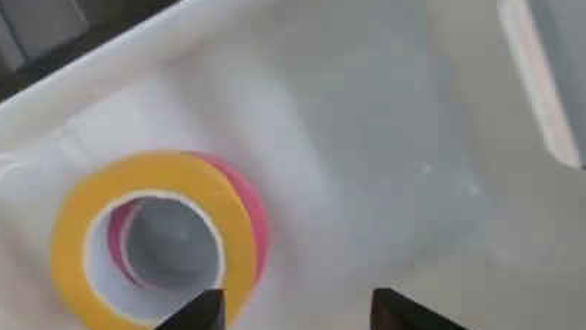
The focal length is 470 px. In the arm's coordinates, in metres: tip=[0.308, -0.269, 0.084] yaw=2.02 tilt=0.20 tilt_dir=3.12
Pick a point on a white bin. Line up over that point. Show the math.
White bin: at (327, 72)
Where the gripper would land: (266, 235)
Gap right in the picture ≈ 0.023 m
Gap up in the picture ≈ 0.063 m
Picture right, in the arm's axes = (cos(yaw), sin(yaw)) = (cos(2.02), sin(2.02)) = (-0.434, 0.901)
Picture up, in the arm's axes = (-sin(yaw), cos(yaw)) = (-0.901, -0.434)
Move = gap right × picture right + gap up × picture up = 0.023 × (-0.434, 0.901) + 0.063 × (-0.901, -0.434) = (-0.067, -0.007) m
Target = tip + move = (0.308, -0.269) + (-0.067, -0.007) = (0.241, -0.276) m
Length of the move = √((-0.067)² + (-0.007)²) = 0.067 m
Lined up before moving (within 0.02 m)? 0.067 ≥ 0.02, so no
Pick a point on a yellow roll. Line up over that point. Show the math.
Yellow roll: at (173, 173)
Where the gripper would land: (266, 235)
Gap right in the picture ≈ -0.033 m
Gap up in the picture ≈ 0.028 m
Picture right, in the arm's axes = (cos(yaw), sin(yaw)) = (cos(2.02), sin(2.02)) = (-0.434, 0.901)
Picture up, in the arm's axes = (-sin(yaw), cos(yaw)) = (-0.901, -0.434)
Move = gap right × picture right + gap up × picture up = -0.033 × (-0.434, 0.901) + 0.028 × (-0.901, -0.434) = (-0.011, -0.042) m
Target = tip + move = (0.308, -0.269) + (-0.011, -0.042) = (0.297, -0.311) m
Length of the move = √((-0.011)² + (-0.042)²) = 0.043 m
Lined up before moving (within 0.02 m)? 0.043 ≥ 0.02, so no
